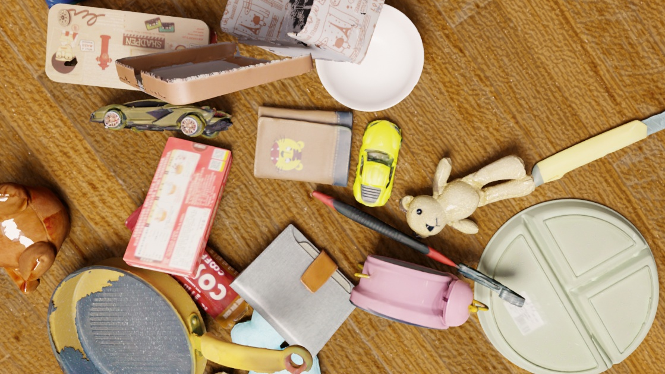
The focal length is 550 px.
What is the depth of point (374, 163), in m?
0.635
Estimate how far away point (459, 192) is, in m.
0.605
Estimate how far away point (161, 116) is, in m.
0.606
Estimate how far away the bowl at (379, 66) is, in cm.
62.3
